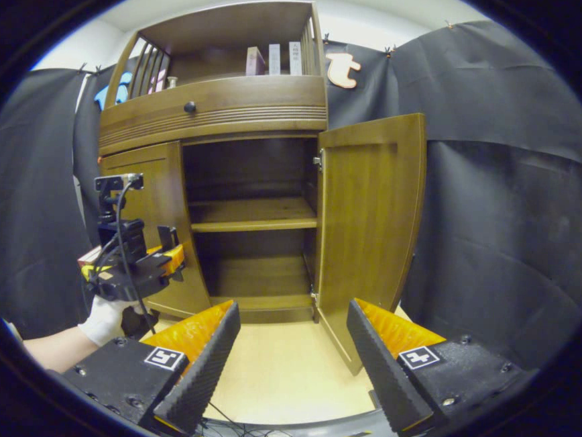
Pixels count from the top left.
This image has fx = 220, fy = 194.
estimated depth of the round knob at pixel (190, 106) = 34.2 centimeters
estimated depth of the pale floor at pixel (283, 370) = 40.2 centimeters
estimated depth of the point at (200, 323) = 10.8 centimeters
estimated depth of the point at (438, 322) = 69.5 centimeters
